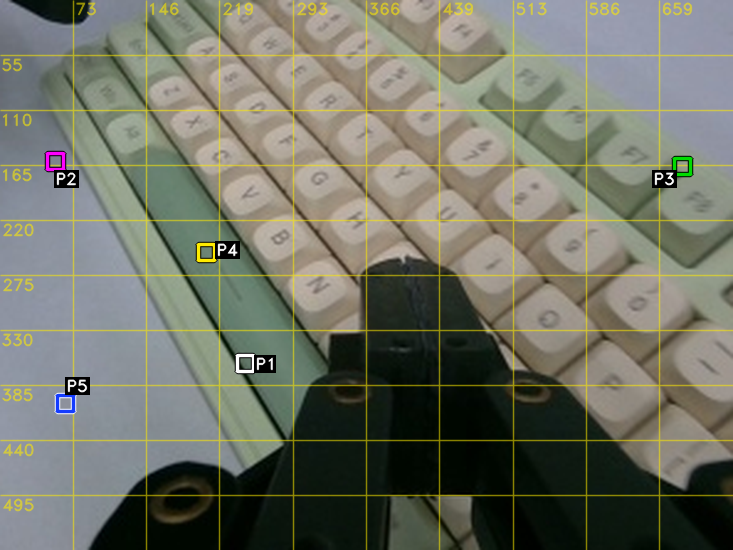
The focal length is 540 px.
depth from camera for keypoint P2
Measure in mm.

213mm

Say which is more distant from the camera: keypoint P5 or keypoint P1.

Keypoint P5

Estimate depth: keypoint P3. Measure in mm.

135mm

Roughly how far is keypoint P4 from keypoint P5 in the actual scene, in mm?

67mm

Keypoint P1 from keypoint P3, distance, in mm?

120mm

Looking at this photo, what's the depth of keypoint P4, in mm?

148mm

